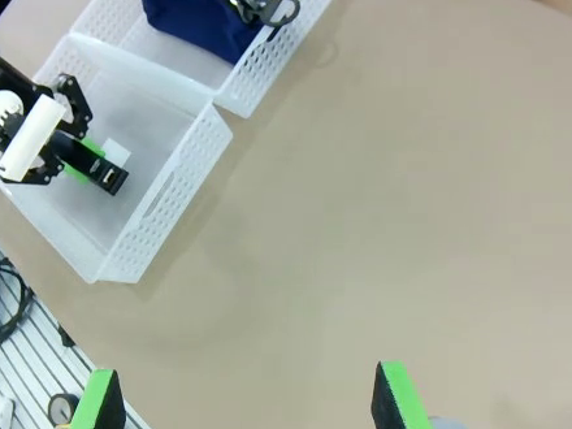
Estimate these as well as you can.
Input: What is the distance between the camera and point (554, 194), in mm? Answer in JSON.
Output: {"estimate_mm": 370}
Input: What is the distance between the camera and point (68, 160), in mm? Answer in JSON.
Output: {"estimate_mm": 489}
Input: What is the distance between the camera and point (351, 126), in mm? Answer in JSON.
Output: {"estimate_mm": 454}
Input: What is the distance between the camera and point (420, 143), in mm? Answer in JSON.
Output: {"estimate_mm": 425}
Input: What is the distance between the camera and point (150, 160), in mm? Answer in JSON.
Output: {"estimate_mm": 525}
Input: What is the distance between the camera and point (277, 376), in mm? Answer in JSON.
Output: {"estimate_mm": 405}
